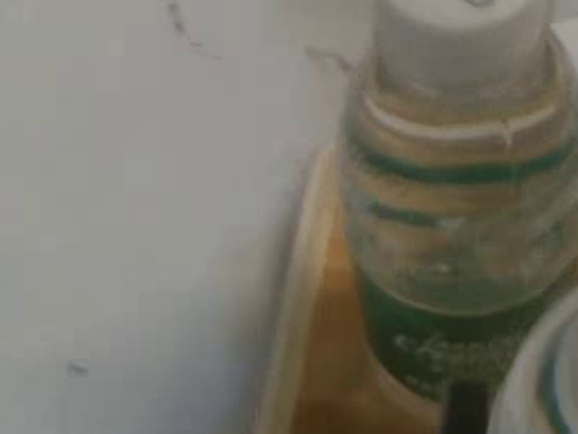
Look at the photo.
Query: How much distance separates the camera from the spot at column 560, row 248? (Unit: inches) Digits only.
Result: 11.0
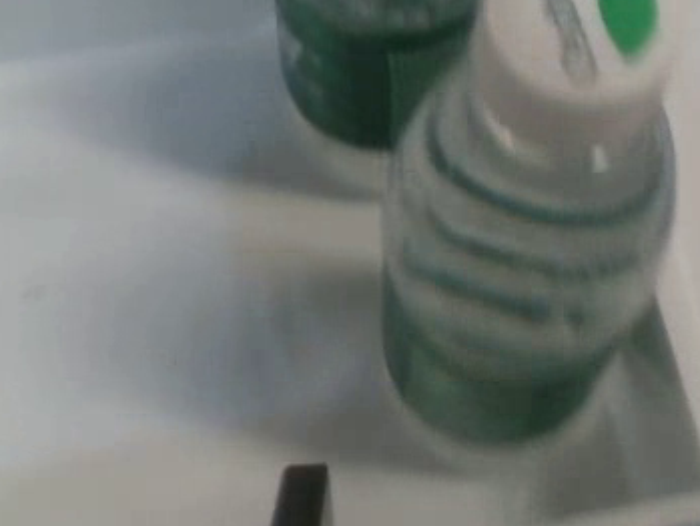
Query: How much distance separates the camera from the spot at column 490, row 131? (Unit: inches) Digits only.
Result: 9.0
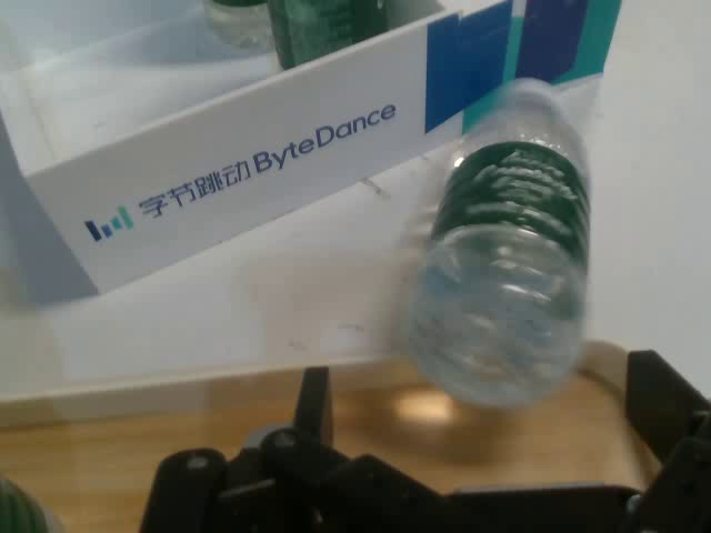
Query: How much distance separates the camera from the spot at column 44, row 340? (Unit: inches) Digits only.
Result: 12.2
